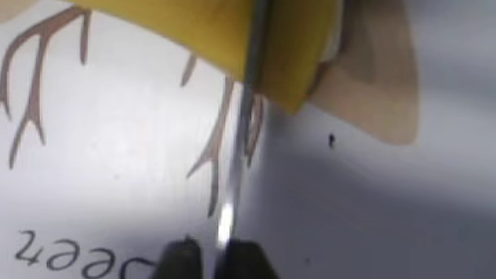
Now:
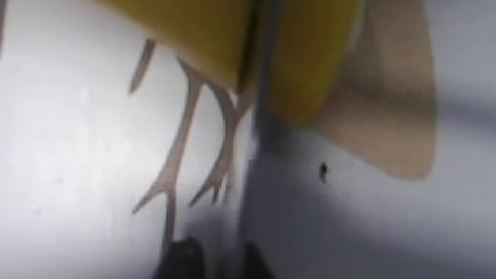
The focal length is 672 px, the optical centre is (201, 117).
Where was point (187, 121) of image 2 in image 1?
[225, 106]
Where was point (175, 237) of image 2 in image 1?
[219, 194]
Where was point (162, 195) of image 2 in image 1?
[209, 163]
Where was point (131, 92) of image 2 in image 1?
[182, 85]
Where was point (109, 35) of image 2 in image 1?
[165, 42]
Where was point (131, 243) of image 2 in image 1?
[187, 199]
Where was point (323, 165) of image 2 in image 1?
[331, 135]
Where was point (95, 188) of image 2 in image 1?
[158, 158]
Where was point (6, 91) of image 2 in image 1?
[90, 87]
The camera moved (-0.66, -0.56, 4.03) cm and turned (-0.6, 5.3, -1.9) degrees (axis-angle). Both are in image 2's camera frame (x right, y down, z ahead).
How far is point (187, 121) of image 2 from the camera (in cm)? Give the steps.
In image 1: (225, 106)
Lens distortion: small
Corrected for the turn = (225, 106) rotated by (0.6, -5.3, 1.9) degrees = (163, 99)
Parallax in x = 163 − 187 = -24 px
Pixels from centre = 163 − 201 = -38 px
Depth = (focal length × move right − pixels from centre × move ahead) / parallax = (672 × (-0.66) − (-38) × 4.03) / (-24) = (-443.52 − (-153.14)) / (-24) = -290.38 / (-24) = 12.1 cm
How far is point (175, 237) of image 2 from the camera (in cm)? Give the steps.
In image 1: (219, 194)
Lens distortion: small
Corrected for the turn = (219, 194) rotated by (0.6, -5.3, 1.9) degrees = (154, 187)
Parallax in y = 187 − 237 = -50 px
Pixels from centre = 187 − 117 = 70 px
Depth = (focal length × move down − pixels from centre × move ahead) / parallax = (672 × (-0.56) − 70 × 4.03) / (-50) = (-376.32 − 282.1) / (-50) = -658.42 / (-50) = 13.2 cm
